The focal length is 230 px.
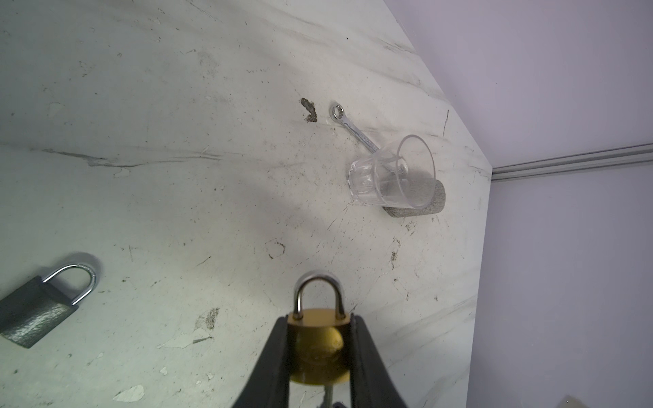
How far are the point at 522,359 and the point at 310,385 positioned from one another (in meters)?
0.702

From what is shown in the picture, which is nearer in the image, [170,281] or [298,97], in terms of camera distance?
[170,281]

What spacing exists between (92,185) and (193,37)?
0.506 ft

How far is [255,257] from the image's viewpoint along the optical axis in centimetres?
24.4

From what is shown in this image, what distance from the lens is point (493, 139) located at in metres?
0.609

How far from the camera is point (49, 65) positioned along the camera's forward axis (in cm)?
16.6

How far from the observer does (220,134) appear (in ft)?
0.761

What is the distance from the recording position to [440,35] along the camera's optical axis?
0.443 meters

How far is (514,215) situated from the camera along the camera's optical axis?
0.632m

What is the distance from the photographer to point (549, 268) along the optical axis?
541 mm

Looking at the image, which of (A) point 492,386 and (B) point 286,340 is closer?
(B) point 286,340

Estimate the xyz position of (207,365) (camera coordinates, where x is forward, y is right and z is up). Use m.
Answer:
(0.212, -0.105, -0.142)

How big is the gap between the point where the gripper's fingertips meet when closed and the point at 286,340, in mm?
21

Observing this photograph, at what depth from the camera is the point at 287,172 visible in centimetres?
27.5

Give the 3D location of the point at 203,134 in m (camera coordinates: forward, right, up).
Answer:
(0.222, -0.114, 0.060)

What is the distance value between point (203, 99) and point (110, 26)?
0.079m

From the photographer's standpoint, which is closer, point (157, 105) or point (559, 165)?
point (157, 105)

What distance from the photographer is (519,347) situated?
20.66 inches

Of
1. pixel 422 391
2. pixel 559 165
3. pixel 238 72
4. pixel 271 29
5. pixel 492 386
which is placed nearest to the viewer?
pixel 238 72

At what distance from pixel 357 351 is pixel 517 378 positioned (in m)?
0.691

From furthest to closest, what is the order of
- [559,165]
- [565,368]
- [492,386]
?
[559,165] > [492,386] > [565,368]

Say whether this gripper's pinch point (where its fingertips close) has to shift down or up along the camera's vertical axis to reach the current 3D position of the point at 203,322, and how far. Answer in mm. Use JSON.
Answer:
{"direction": "down", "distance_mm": 54}

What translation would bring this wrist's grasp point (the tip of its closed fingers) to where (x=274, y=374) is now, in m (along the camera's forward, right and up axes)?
(-0.033, -0.011, 0.008)

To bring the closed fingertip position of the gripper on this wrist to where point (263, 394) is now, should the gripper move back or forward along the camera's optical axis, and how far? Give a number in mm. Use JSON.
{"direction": "back", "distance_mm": 41}

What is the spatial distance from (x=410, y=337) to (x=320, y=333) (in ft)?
1.288

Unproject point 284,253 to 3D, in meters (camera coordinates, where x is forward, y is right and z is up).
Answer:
(0.266, -0.042, -0.057)

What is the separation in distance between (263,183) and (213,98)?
93mm
